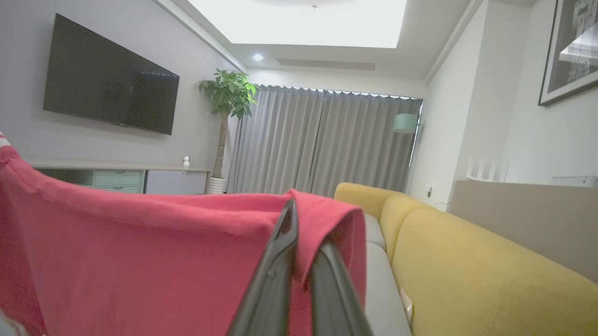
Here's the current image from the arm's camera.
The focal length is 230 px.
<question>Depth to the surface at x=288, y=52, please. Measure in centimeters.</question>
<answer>About 346.4 centimeters from the camera.</answer>
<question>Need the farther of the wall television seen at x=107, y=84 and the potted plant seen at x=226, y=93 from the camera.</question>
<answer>The potted plant, I'd say.</answer>
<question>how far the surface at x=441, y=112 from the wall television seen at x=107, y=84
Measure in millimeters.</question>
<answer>Roughly 3201 millimeters.</answer>
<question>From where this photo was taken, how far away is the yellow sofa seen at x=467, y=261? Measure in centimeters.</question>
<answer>The camera is 61.6 centimeters from the yellow sofa seen at x=467, y=261.</answer>
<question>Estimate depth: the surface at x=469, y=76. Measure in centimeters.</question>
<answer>I'd estimate 167.6 centimeters.</answer>
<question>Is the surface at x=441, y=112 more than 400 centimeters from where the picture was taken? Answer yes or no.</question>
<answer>no</answer>
